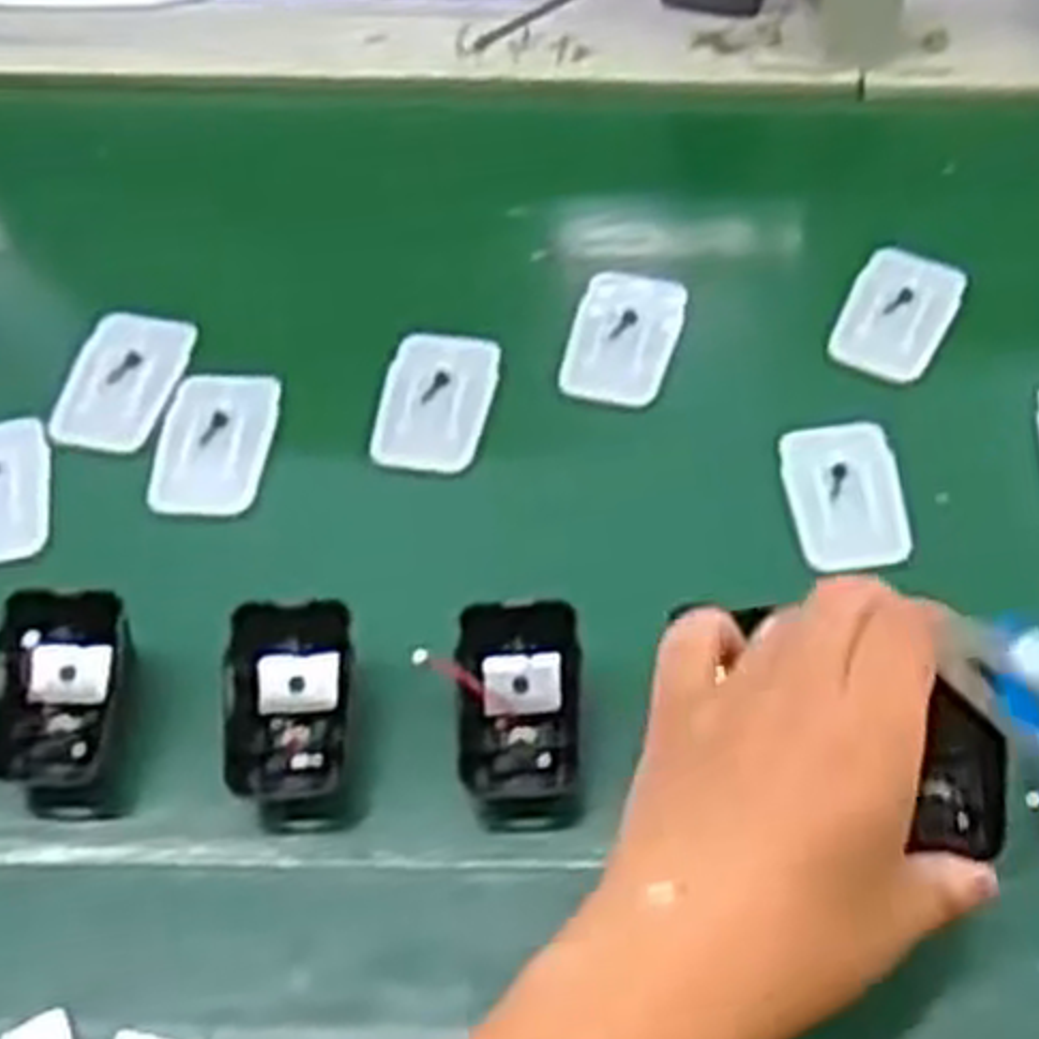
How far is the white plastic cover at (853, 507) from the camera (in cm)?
64.7
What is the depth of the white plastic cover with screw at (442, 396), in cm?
67.5
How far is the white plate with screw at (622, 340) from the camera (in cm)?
69.6
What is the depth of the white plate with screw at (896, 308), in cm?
70.2
